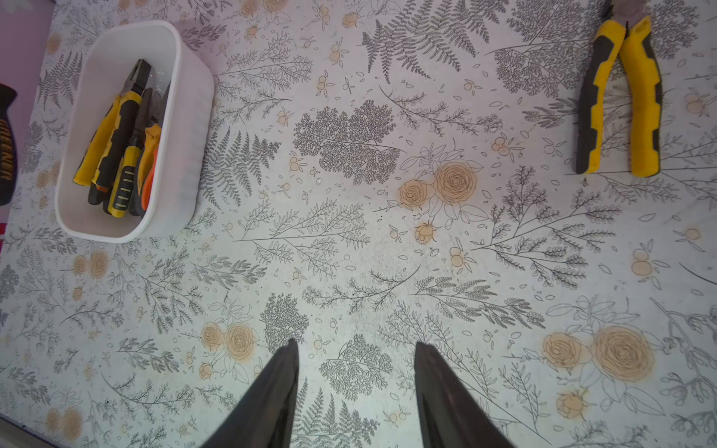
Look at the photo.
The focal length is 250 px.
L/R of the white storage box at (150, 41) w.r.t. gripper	Left
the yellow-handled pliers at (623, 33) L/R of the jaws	Right
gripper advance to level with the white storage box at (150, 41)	0.32 m
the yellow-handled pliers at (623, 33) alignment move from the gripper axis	0.22 m right; 0.12 m up
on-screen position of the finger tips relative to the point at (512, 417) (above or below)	Above
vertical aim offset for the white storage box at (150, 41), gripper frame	0.13 m up
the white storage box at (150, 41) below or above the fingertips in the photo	Above
